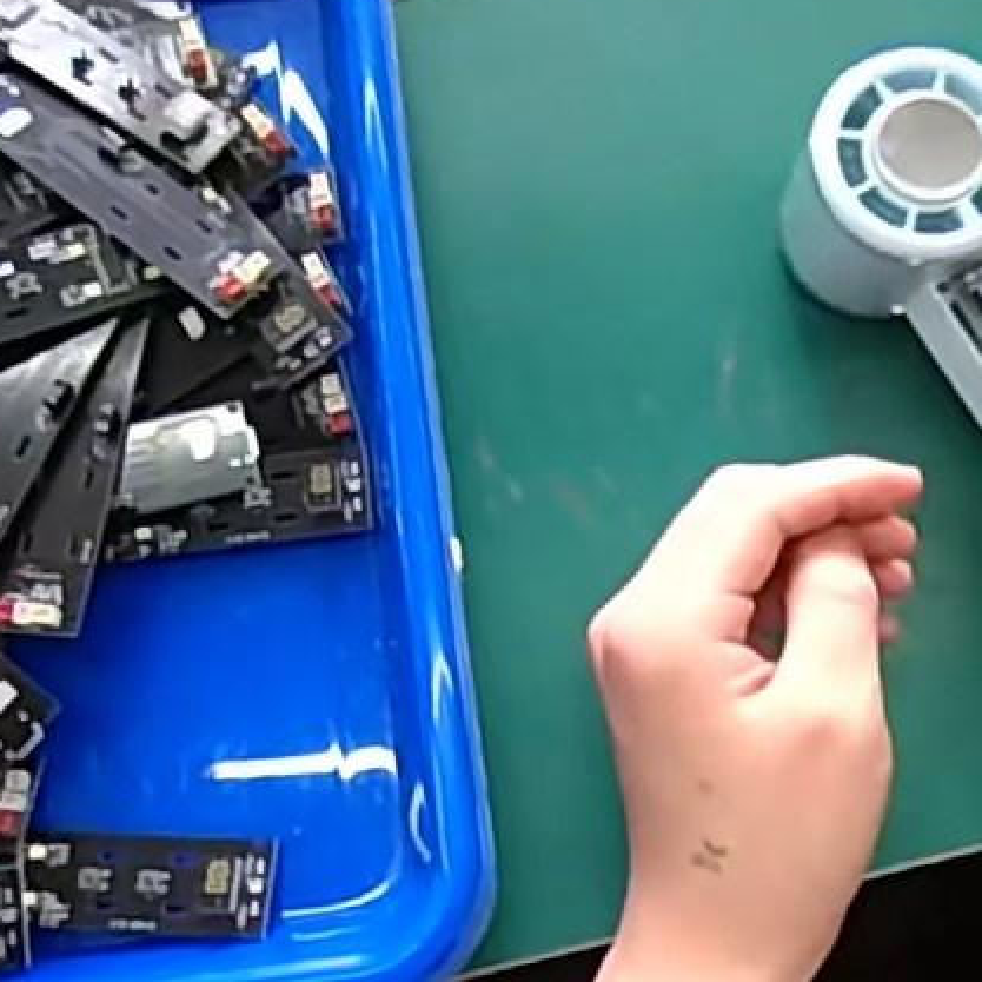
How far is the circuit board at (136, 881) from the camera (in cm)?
33.4
